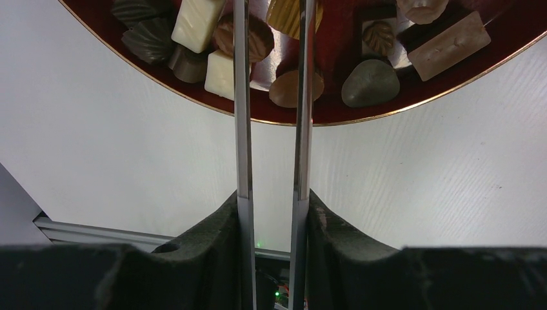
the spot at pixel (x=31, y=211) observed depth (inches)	15.0
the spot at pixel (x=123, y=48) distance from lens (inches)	6.6
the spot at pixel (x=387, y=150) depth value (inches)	8.7
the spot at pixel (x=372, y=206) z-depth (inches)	10.5
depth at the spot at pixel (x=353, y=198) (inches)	10.4
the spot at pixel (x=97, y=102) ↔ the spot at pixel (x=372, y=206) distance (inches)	10.3
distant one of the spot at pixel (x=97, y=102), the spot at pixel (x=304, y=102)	spot at pixel (x=97, y=102)
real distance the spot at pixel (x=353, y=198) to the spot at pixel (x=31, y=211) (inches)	16.9
